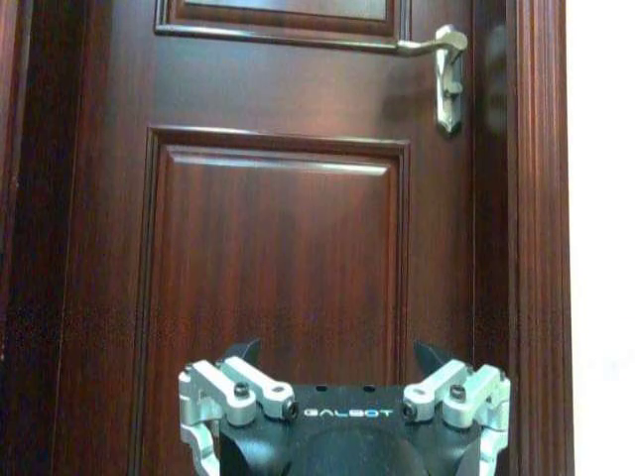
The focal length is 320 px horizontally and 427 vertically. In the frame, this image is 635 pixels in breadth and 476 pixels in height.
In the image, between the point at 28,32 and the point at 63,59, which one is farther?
the point at 63,59

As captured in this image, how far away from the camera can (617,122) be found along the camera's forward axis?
481 millimetres

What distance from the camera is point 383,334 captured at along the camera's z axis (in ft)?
1.780

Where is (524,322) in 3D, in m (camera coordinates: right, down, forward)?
(0.273, 0.084, 0.439)

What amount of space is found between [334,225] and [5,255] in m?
0.454

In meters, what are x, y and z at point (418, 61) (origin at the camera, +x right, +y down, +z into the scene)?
(0.168, -0.238, 0.574)

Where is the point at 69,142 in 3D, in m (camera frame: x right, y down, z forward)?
(-0.402, -0.116, 0.508)

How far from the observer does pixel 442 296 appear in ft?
1.801

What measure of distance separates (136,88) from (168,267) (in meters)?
0.232

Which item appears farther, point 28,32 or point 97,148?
point 97,148

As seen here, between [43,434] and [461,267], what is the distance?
68.2 cm

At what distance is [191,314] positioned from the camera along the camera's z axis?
1.728 ft

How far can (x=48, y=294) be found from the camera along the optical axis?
47.7 centimetres

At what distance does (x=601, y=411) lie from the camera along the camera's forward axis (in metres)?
0.449

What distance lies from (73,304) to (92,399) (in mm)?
116

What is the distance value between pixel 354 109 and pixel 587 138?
0.351 meters

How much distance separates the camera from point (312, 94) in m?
0.559

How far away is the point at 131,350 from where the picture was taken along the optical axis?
0.515 m

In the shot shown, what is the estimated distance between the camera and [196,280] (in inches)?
20.87

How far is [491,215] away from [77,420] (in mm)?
690

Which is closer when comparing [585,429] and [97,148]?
[585,429]
